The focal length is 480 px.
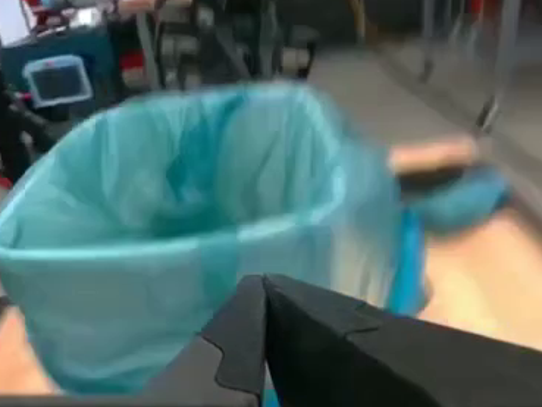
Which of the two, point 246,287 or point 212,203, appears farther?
point 212,203

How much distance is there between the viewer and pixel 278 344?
0.09 meters

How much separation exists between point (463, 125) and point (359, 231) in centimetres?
309.1

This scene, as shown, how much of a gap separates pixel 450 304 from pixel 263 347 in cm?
54.5

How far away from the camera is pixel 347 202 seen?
21.5 centimetres

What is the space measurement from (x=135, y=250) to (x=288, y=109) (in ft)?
0.57

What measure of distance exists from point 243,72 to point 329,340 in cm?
45.1

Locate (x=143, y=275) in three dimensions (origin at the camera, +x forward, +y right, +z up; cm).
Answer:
(19.6, -5.4, -3.0)

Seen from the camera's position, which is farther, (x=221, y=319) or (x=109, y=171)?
(x=109, y=171)

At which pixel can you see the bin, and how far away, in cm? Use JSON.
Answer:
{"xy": [184, 288], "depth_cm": 20.0}

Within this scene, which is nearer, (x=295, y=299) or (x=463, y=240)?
(x=295, y=299)

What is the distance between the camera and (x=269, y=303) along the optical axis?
0.09m

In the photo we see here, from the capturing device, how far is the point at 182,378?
5.9cm

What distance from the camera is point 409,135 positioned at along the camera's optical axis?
302.9 cm

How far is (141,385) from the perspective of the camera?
23.2cm

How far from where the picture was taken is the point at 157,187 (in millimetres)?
349

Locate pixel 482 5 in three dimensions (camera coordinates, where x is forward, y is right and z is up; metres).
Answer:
(4.129, 1.712, 1.624)

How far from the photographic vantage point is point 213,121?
1.121 ft
